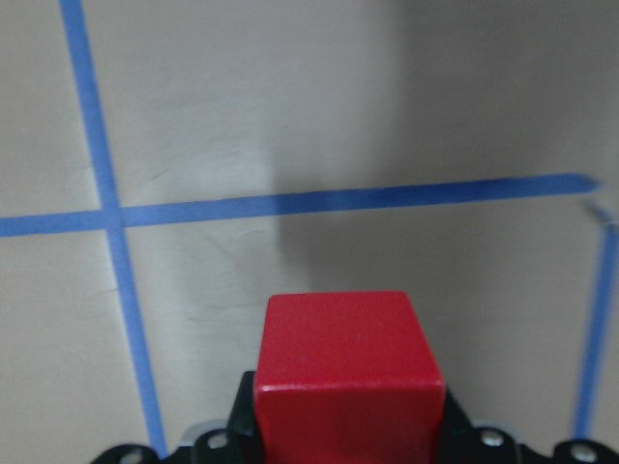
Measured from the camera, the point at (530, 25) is 0.187 m away.
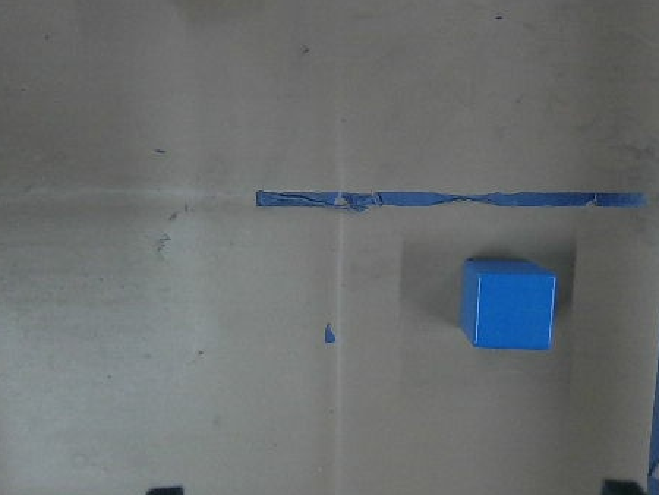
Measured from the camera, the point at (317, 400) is 0.487 m away.
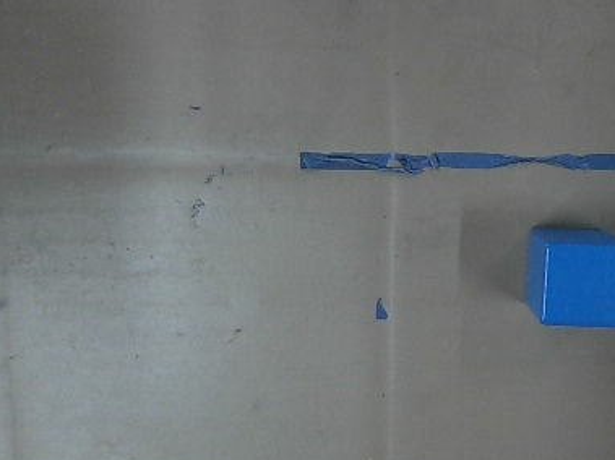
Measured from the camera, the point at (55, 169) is 0.484 m away.
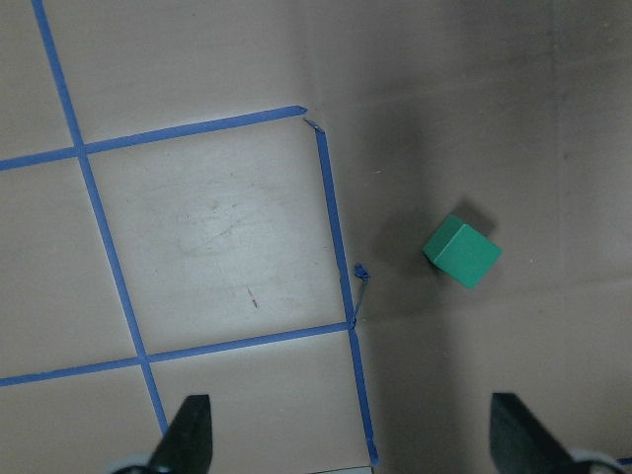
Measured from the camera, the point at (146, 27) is 0.428 m away.
